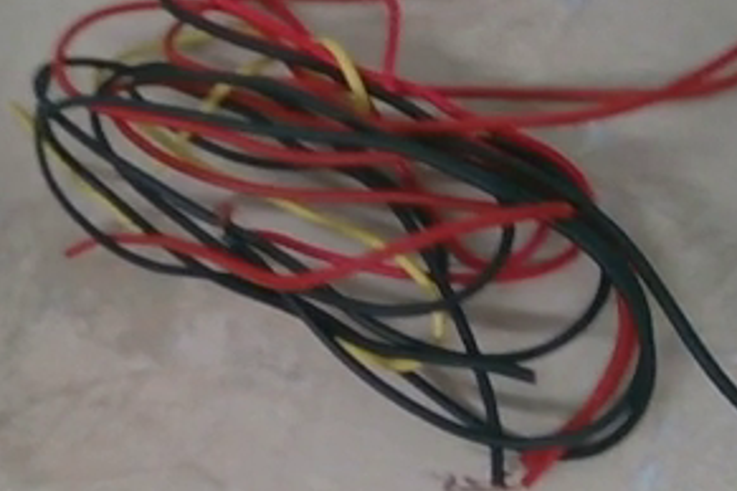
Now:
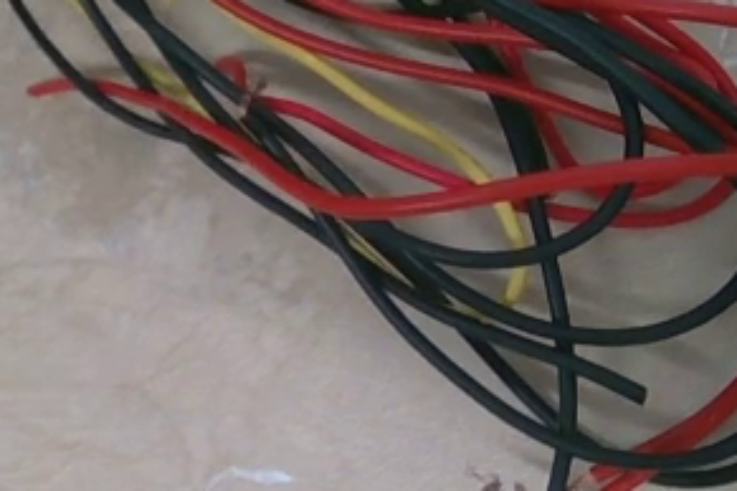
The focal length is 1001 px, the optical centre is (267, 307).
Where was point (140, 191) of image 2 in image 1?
[174, 312]
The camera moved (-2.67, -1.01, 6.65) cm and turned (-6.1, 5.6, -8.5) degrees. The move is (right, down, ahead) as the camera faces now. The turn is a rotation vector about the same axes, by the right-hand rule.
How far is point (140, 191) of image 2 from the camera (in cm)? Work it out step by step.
Match in image 1: (174, 312)
Lens distortion: small
Without the rotation = (174, 312) rotated by (6.1, -5.6, 8.5) degrees = (82, 183)
Disparity in x = 82 - 140 = -58 px
Pixels from centre = 82 - 267 = -185 px
Depth = (focal length * move right - pixels from centre * move ahead) / disparity = (1001 * (-2.67) - (-185) * 6.65) / (-58) = (-2672.67 - (-1230.25)) / (-58) = -1442.42 / (-58) = 24.9 cm
